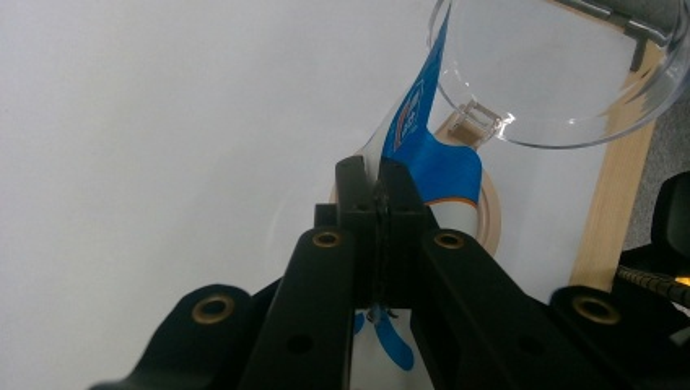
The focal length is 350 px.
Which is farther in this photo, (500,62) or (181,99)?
(500,62)

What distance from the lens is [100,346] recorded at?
0.226 m

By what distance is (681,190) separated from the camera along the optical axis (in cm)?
31.4

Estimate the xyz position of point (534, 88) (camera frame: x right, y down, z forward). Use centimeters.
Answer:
(15.1, -8.5, 28.0)

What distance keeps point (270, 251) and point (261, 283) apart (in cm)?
2.3

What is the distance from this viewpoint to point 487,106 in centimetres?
15.2

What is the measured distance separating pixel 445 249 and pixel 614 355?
1.29 inches

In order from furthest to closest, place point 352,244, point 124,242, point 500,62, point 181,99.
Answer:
point 500,62, point 181,99, point 124,242, point 352,244

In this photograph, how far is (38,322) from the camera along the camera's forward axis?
227 millimetres

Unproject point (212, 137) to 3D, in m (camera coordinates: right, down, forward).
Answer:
(-0.097, -0.042, 0.257)

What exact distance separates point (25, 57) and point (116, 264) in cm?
17.2

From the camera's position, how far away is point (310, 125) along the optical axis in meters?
0.264

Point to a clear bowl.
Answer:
[562, 73]

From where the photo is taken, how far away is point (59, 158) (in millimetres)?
248

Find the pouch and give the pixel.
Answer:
[423, 135]

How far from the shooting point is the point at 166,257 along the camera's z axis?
23.9 cm

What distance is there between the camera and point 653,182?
94.9 centimetres

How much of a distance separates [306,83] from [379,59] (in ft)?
0.201

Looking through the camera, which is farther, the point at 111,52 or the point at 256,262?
the point at 111,52
